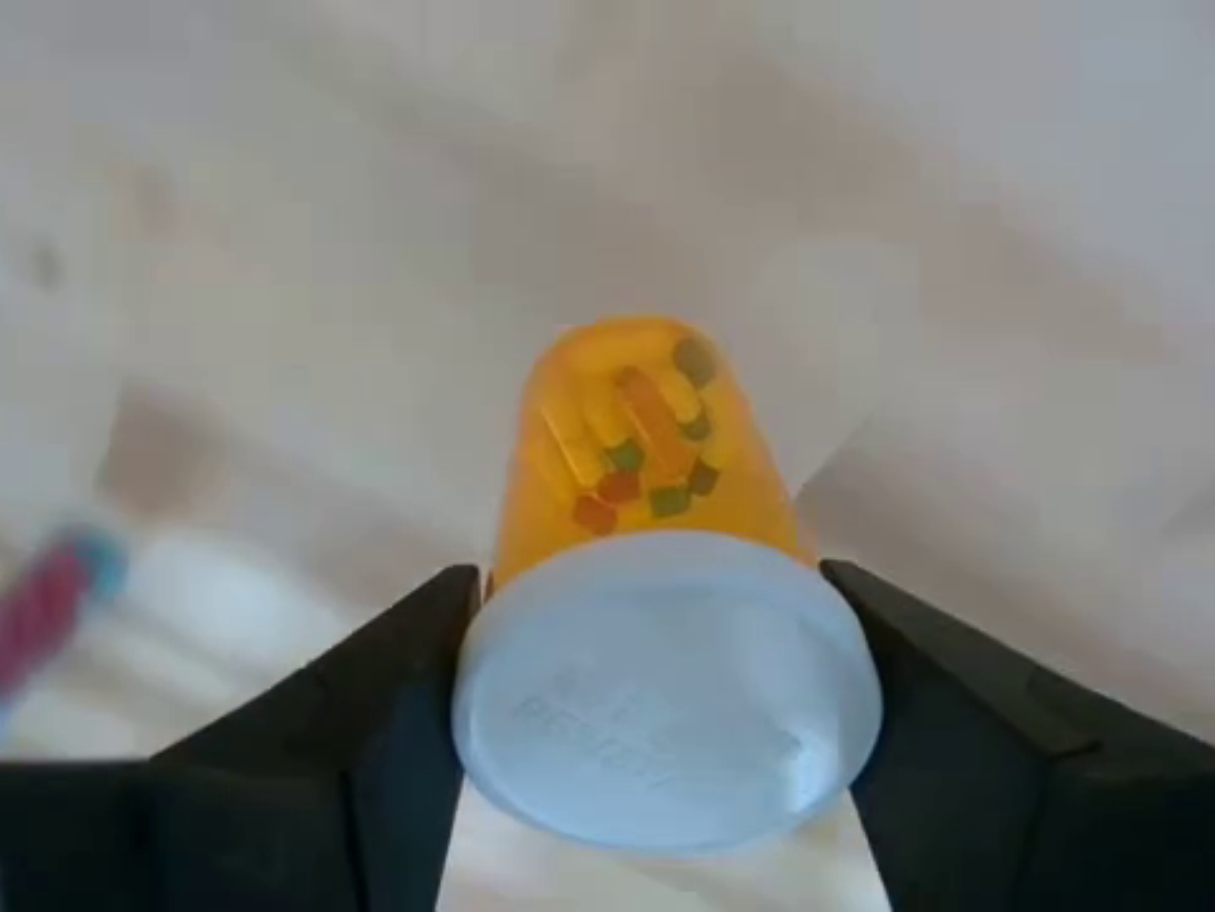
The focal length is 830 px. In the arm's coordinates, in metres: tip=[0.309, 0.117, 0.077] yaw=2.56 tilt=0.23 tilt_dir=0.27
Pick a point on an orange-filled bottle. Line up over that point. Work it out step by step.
Orange-filled bottle: at (669, 695)
Spot straight below the gripper: (641, 599)
Error right in the image ≈ 0.003 m
Error up in the image ≈ 0.009 m (measured in the arm's xy plane; from this camera angle, the point appears below the landing spot)
Image right, in the arm's axes = (cos(yaw), sin(yaw)) = (cos(2.56), sin(2.56)) = (-0.836, 0.549)
Image up, in the arm's axes = (-sin(yaw), cos(yaw)) = (-0.549, -0.836)
Move = error right * image right + error up * image up = 0.003 * (-0.836, 0.549) + 0.009 * (-0.549, -0.836) = (-0.007, -0.006) m
Target = tip + move = (0.309, 0.117) + (-0.007, -0.006) = (0.302, 0.111) m
Length of the move = sqrt((-0.007)^2 + (-0.006)^2) = 0.009 m
Lined up already (within 0.02 m)? 0.009 < 0.02, so yes
